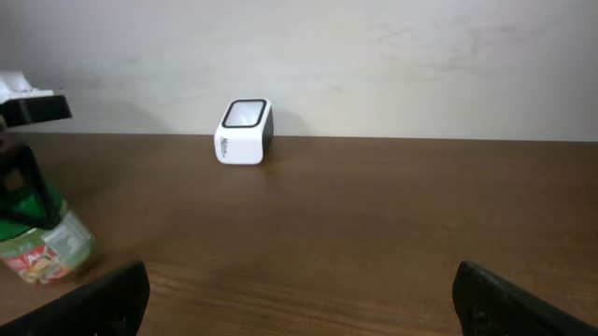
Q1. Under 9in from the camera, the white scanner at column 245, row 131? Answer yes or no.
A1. No.

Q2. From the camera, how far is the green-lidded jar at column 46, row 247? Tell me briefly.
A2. 11in from the camera.

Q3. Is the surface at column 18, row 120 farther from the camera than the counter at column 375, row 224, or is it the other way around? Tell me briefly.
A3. I'd go with the counter at column 375, row 224.

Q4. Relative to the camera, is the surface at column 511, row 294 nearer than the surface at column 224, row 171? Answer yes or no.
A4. Yes.

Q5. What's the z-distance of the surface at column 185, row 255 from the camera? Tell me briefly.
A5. About 14in from the camera.

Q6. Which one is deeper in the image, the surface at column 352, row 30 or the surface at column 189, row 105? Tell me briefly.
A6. The surface at column 189, row 105 is the farther one.

